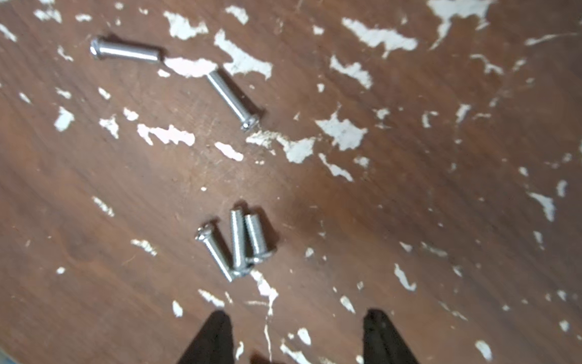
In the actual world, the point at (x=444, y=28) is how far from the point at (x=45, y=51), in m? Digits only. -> 0.138
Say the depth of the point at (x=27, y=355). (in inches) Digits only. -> 6.5
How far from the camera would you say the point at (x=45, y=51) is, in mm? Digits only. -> 120
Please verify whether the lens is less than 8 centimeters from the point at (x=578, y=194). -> Nope
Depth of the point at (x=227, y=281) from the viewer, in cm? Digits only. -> 13.4
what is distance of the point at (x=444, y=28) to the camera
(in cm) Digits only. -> 10.2
